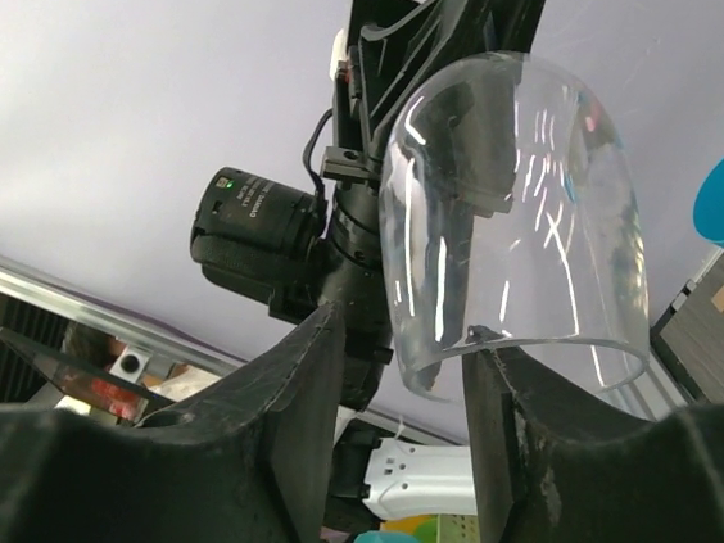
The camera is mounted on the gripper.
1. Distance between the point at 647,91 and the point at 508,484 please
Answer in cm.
Straight-line distance, the point at 647,91 to the point at 508,484: 65.4 cm.
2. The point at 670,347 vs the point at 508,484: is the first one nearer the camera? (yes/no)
no
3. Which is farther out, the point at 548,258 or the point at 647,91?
Of the point at 548,258 and the point at 647,91, the one with the larger depth is the point at 647,91.
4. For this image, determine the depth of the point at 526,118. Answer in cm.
The point at 526,118 is at a depth of 13.0 cm.
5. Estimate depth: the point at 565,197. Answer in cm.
Along the camera's viewing axis, the point at 565,197 is 12.0 cm out.
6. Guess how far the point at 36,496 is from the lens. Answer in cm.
The camera is separated from the point at 36,496 by 3.5 cm.
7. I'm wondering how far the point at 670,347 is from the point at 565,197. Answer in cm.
A string stretched from the point at 565,197 to the point at 670,347 would measure 59.2 cm.
